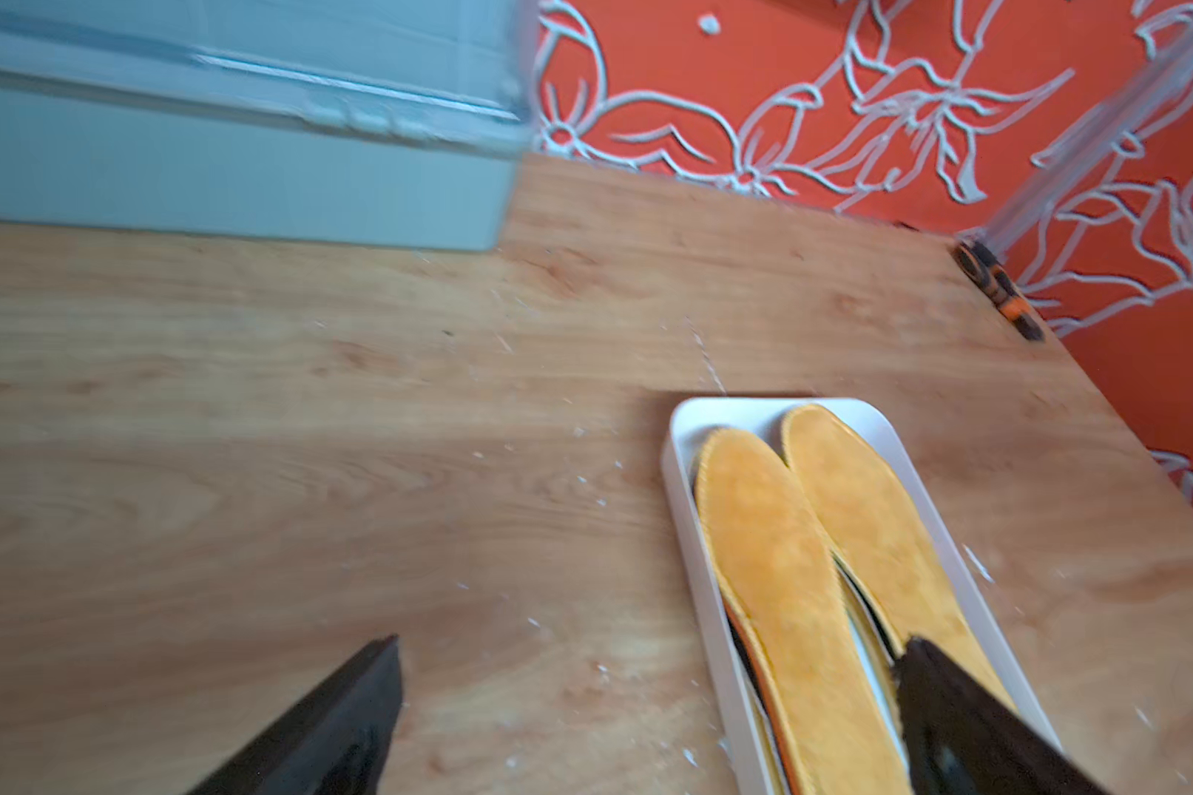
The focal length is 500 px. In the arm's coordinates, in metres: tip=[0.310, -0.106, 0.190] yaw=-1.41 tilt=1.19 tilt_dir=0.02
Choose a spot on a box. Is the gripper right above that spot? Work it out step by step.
Box: pixel (681, 489)
Spot straight below the gripper: (509, 755)
Gap right in the picture ≈ 0.075 m
Gap up in the picture ≈ 0.120 m
Picture right, in the arm's axes = (cos(yaw), sin(yaw)) = (cos(-1.41), sin(-1.41)) = (0.160, -0.987)
Picture up, in the arm's axes = (-sin(yaw), cos(yaw)) = (0.987, 0.160)
Move = gap right * picture right + gap up * picture up = 0.075 * (0.160, -0.987) + 0.120 * (0.987, 0.160) = (0.130, -0.055) m
New position = tip + move = (0.310, -0.106) + (0.130, -0.055) = (0.440, -0.161) m
Distance to move = sqrt(0.130^2 + (-0.055)^2) = 0.141 m
Lined up (within 0.02 m)? 0.141 >= 0.02, so no
